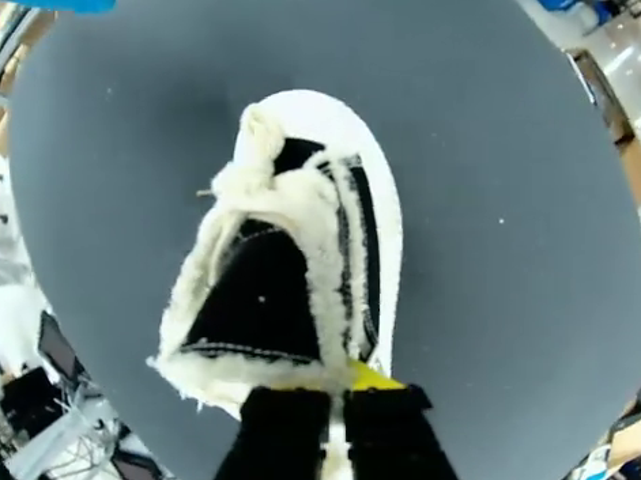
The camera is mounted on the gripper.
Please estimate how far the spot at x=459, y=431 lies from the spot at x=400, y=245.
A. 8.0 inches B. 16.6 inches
A
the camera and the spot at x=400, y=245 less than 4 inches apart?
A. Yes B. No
B
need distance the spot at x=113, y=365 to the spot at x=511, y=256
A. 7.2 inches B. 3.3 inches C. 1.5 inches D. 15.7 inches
D
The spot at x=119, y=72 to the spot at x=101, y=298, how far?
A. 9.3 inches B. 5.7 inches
A
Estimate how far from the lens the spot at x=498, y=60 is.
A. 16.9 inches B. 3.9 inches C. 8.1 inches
C
